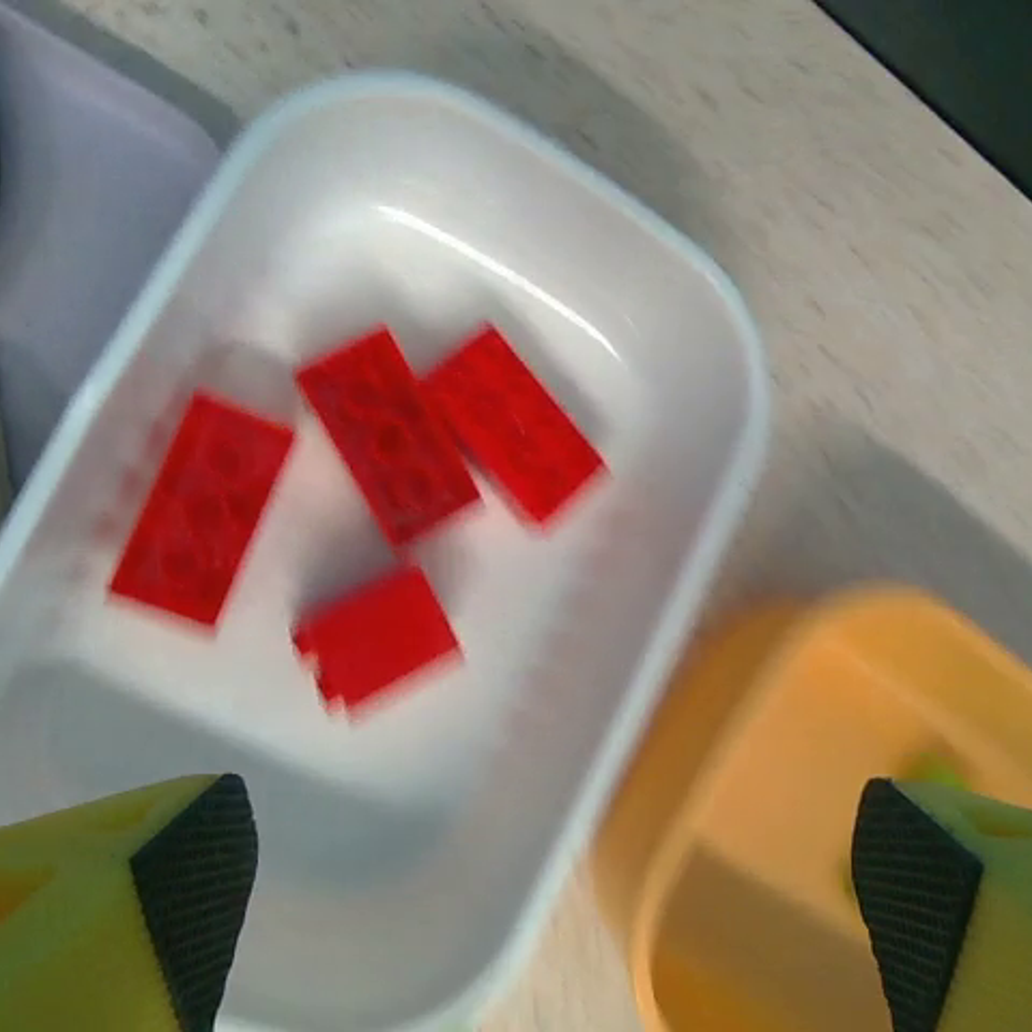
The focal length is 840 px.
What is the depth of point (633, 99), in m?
0.305
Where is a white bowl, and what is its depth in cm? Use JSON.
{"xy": [596, 646], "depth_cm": 26.7}
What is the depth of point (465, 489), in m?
0.259
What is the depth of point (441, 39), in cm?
28.4
